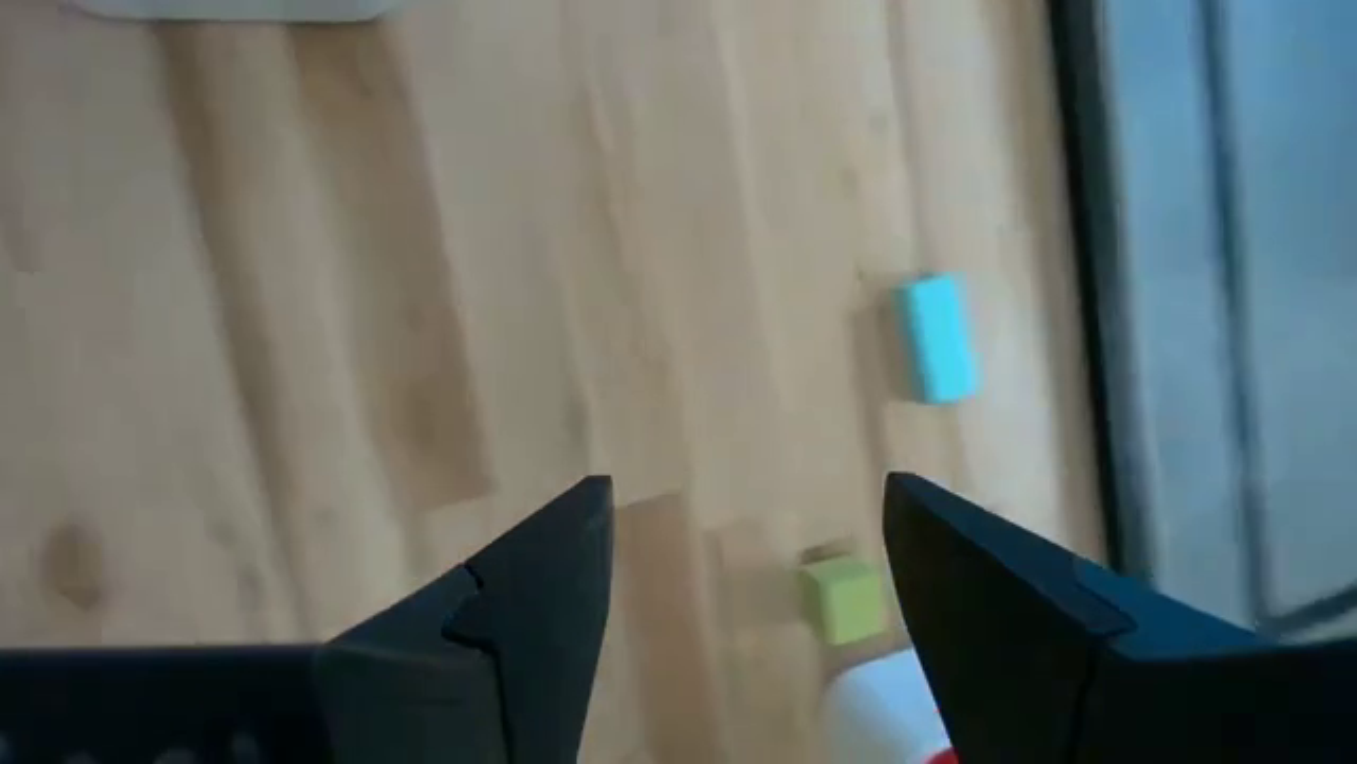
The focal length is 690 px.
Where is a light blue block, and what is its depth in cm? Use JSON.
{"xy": [929, 304], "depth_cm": 34.3}
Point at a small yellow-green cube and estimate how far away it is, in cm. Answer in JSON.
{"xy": [840, 582], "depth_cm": 33.1}
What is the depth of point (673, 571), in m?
0.332
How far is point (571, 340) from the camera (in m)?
0.307
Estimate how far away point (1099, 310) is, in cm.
38.9
